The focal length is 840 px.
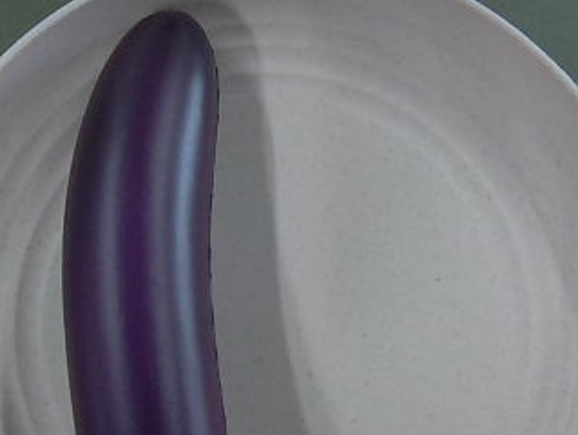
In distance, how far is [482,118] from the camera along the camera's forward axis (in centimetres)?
28.3

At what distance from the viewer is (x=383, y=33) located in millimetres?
282

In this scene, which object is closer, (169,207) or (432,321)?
(169,207)

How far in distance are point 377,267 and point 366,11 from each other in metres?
0.08

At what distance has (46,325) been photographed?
259 millimetres

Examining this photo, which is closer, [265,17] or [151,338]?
[151,338]

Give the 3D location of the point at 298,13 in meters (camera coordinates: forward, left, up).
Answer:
(0.279, -0.003, 0.066)

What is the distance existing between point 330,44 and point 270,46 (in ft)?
0.07

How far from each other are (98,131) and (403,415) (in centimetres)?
12.9

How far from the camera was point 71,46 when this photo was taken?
10.22 inches

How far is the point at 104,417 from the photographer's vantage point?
0.719 feet

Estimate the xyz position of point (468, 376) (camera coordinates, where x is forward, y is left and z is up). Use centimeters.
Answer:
(27.3, -5.7, -5.1)

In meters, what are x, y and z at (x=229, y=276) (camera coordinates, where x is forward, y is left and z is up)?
(0.272, 0.019, -0.019)

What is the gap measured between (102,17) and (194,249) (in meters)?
0.08

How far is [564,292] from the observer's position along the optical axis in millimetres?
276

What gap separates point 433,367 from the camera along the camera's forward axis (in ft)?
0.90

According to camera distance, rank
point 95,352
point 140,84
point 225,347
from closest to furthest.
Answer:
point 95,352 < point 140,84 < point 225,347

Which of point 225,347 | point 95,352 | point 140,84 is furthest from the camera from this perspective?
point 225,347

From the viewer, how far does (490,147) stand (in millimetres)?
284

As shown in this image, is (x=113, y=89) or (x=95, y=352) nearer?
(x=95, y=352)

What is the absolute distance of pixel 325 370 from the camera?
0.27 m

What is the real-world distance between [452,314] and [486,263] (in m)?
0.02

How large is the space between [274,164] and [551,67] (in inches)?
3.57
